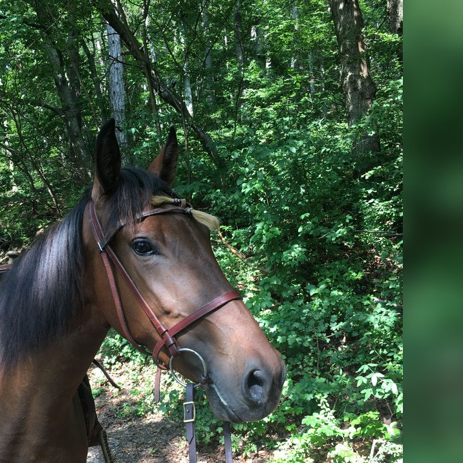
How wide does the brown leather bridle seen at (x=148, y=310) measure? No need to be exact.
approximately 10 in

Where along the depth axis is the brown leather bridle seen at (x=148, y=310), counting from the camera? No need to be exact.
approximately 40 in

